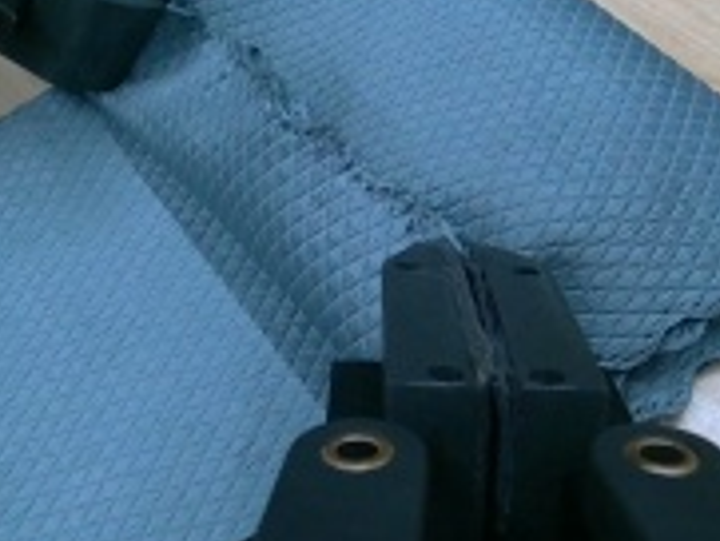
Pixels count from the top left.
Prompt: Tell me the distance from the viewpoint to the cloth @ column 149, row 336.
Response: 0.124 m

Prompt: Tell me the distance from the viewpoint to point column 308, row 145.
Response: 0.119 m

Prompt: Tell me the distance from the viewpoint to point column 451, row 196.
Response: 0.113 m

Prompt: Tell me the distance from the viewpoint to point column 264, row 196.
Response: 0.119 m

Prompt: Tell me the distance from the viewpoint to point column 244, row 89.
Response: 0.131 m

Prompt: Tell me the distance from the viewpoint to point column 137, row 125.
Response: 0.144 m

